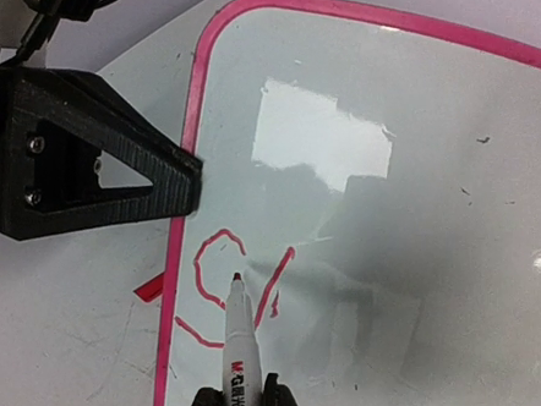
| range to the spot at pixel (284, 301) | 157 millimetres |
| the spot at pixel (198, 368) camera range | 179 millimetres |
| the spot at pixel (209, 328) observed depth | 171 millimetres |
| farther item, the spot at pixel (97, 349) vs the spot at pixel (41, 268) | The spot at pixel (41, 268) |
